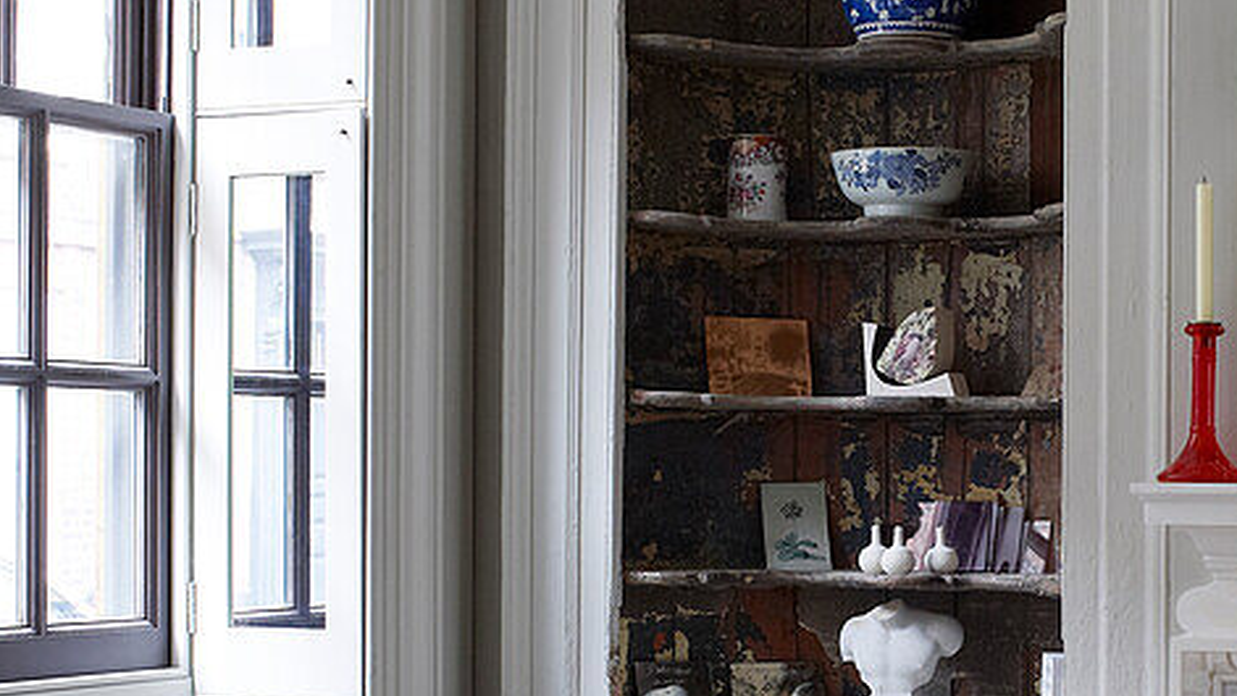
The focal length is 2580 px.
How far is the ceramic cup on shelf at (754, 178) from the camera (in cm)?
474.2
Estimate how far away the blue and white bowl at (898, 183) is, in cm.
459.4
